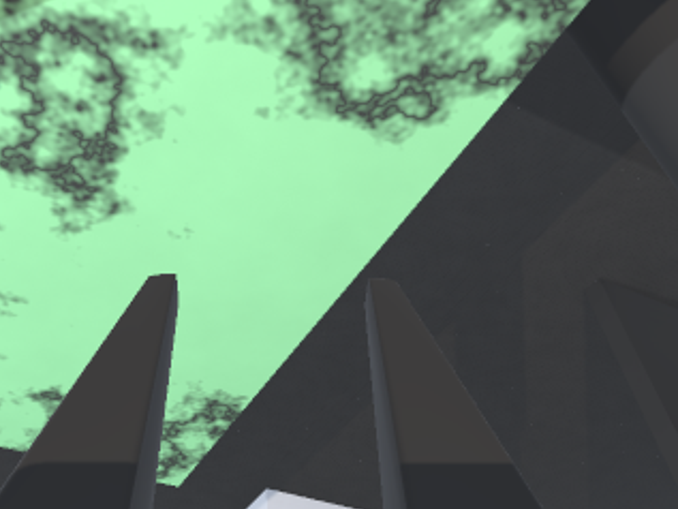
From the viewpoint of this photo, the spot at pixel x=492, y=420 is 1.88 m away.
The spot at pixel x=593, y=125 appears at a camera distance of 1.26 m.
The image puts the spot at pixel x=219, y=306 at a depth of 0.47 m.
Measured in 3D, the distance from the spot at pixel x=614, y=242 to the spot at pixel x=339, y=50 is 1.24 m.
Looking through the camera, the spot at pixel x=614, y=242 is about 1.47 m away.
The distance from the camera to the spot at pixel x=339, y=50 is 0.34 m.
Looking through the camera, the spot at pixel x=520, y=413 is about 1.87 m away.
